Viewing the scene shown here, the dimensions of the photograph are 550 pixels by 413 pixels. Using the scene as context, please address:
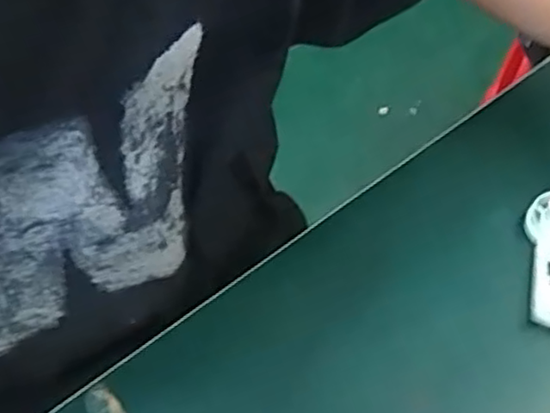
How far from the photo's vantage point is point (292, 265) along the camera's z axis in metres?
0.423

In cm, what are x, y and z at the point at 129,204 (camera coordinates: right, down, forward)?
(-8.4, -0.1, 37.5)

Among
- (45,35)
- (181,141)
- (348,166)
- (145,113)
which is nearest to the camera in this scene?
(45,35)

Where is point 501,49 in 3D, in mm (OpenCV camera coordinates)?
(519, -359, 1476)

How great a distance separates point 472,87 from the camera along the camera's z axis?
1.499 m

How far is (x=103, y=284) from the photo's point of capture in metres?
0.424

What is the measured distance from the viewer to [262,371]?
402mm

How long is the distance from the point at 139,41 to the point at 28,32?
0.057 meters

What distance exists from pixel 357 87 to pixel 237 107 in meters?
1.232

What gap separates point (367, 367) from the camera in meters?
0.400

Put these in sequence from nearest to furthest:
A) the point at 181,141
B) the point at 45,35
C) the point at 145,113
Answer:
the point at 45,35
the point at 145,113
the point at 181,141

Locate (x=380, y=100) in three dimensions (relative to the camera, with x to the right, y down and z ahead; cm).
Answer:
(25.5, -25.7, 156.7)

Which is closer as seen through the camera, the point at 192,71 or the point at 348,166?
the point at 192,71

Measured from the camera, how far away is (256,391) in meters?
0.397

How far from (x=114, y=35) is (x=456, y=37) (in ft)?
4.473

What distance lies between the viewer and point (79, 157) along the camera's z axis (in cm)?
35.4

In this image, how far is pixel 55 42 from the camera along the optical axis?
0.280m

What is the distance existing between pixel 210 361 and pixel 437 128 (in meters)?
1.232

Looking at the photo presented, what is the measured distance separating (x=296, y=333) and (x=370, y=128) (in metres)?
1.213

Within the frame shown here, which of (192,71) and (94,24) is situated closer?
(94,24)

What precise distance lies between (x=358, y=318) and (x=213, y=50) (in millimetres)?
187

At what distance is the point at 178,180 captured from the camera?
41.0 cm

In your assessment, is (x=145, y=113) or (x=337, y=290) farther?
(x=337, y=290)
